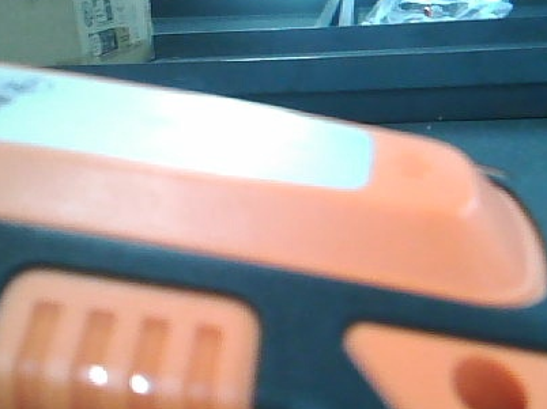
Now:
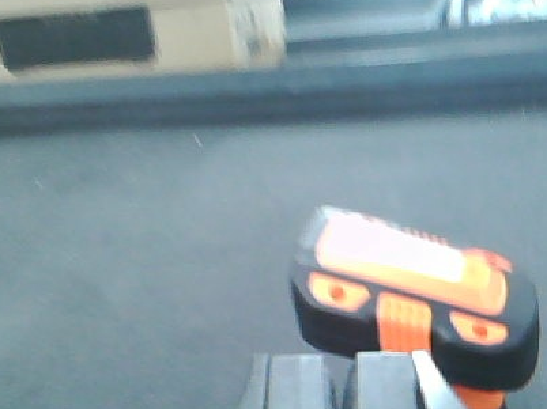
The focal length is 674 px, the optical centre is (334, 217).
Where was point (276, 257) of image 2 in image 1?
hidden
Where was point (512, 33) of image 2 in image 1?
[410, 39]
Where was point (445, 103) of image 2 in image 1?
[340, 115]
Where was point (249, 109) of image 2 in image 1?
hidden
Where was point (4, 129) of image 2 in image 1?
out of view
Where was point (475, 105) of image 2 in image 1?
[374, 117]
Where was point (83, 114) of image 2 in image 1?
out of view
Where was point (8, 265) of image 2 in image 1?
out of view
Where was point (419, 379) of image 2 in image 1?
out of view
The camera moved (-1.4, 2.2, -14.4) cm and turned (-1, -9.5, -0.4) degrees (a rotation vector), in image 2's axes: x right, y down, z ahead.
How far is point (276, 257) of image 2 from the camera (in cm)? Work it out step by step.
Same point in image 1: hidden, so can't triangulate
Estimated depth ≈ 63.9 cm
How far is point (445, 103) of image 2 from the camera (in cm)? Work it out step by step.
Same point in image 1: (340, 115)
Lens distortion: small
With the camera's turn undone = (340, 115) rotated by (1, 9.5, 0.4) degrees = (454, 102)
Parallax in x = 454 - 445 = 9 px, too small to triangulate
Estimated depth ≈ 88.2 cm
